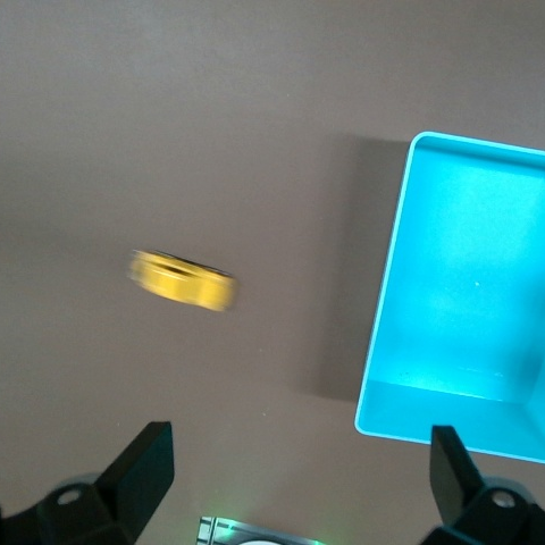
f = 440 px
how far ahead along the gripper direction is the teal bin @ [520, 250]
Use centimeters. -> 35.4 centimeters.
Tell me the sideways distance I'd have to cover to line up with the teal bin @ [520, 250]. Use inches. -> Right by 9.1 inches.
